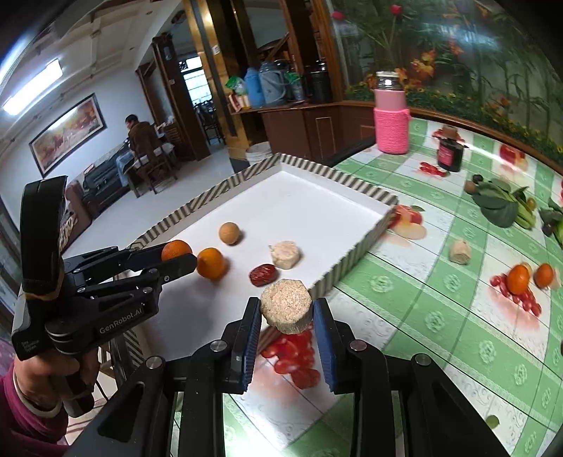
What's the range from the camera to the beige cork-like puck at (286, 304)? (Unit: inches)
Approximately 4.6 in.

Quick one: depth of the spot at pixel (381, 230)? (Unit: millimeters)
230 mm.

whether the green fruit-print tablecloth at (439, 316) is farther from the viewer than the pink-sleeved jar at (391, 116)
no

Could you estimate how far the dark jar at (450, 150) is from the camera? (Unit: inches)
11.6 in.

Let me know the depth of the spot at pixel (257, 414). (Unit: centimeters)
The depth is 13.5 cm.

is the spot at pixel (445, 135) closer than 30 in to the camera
yes

